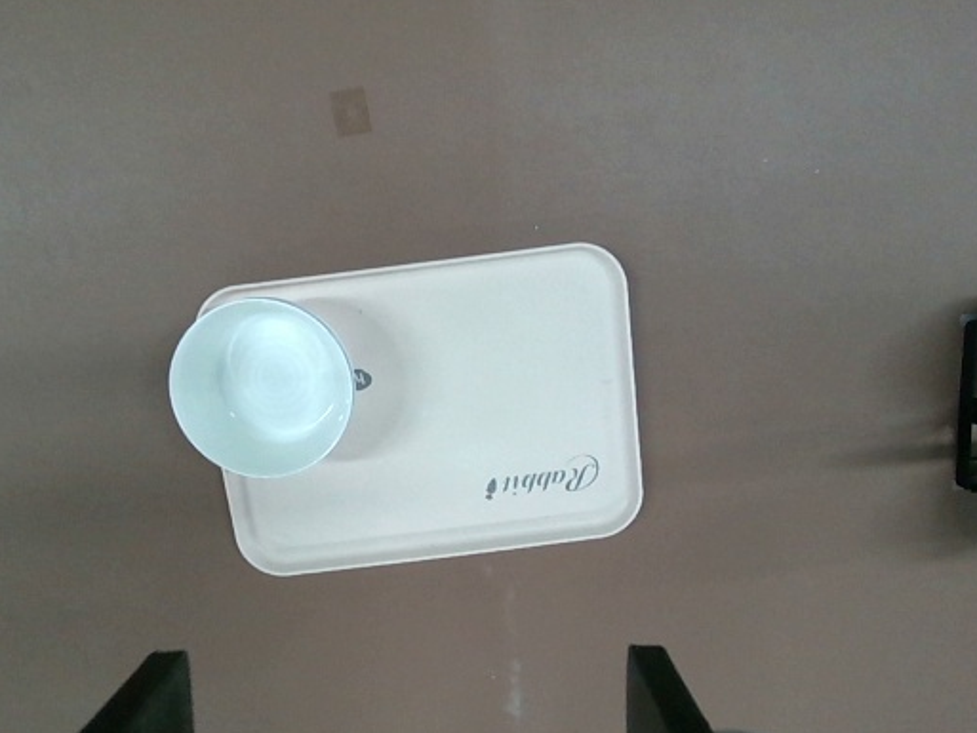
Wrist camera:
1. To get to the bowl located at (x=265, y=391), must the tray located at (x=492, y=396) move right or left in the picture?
Left.
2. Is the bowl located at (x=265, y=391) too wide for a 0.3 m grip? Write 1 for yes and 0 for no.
0
